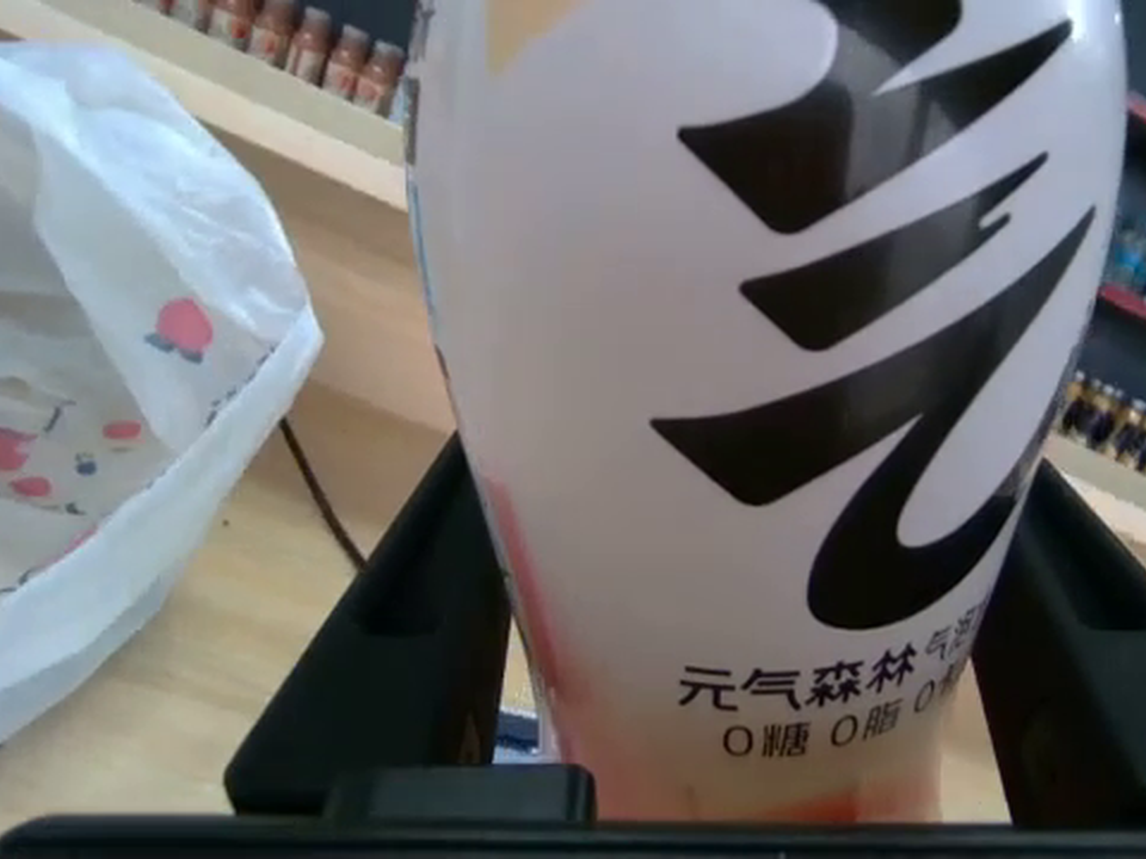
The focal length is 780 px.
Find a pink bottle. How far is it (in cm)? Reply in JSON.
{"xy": [772, 359], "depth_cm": 5.8}
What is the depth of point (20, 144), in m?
0.29
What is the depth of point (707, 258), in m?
0.06
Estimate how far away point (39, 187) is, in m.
0.31
